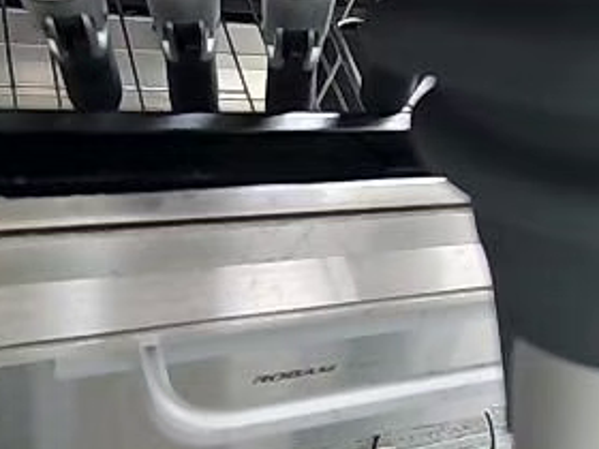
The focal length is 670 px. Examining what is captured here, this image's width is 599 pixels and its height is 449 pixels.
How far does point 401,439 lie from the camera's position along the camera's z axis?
2.585ft

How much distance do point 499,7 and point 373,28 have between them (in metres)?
0.017

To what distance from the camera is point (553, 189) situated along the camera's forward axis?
6.3 cm

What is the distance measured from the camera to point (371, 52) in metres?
0.074

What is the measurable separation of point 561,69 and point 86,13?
11.3cm

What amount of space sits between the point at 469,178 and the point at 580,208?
11 millimetres

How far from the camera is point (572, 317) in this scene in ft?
0.234

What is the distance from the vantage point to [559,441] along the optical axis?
82mm

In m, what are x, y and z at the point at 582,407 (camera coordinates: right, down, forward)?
(0.033, 0.022, 0.078)

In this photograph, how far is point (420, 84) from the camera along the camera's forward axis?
153mm

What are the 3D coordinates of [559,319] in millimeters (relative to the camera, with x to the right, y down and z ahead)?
(28, 10, 73)

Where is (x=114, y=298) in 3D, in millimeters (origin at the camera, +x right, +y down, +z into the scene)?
(-45, 18, 158)

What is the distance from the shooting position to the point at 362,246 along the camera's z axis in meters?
0.168

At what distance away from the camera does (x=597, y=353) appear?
0.239ft

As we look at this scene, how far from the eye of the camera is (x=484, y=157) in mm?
67
